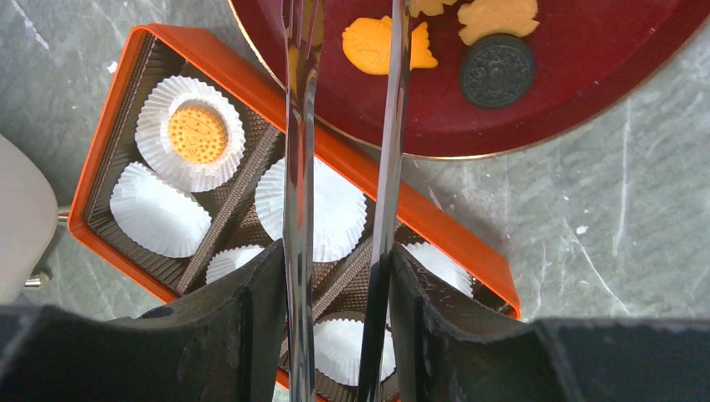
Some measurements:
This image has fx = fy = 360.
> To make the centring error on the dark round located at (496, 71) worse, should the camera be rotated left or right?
left
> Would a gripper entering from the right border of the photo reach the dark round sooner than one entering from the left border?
yes
